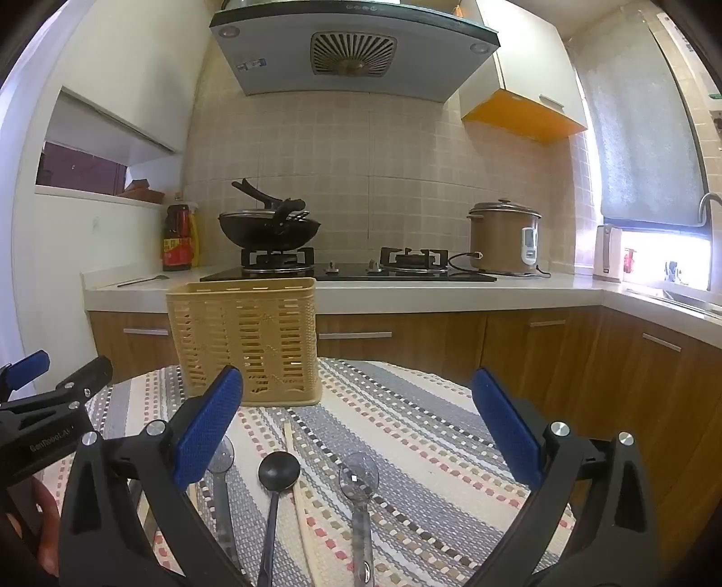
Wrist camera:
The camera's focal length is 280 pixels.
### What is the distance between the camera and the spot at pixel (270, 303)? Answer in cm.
28.2

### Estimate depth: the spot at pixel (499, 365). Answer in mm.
612

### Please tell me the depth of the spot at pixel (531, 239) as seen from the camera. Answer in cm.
78.5

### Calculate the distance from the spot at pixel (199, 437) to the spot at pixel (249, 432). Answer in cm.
22.7

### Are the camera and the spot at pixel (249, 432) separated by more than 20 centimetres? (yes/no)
yes

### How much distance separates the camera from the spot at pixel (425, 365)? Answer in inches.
22.9

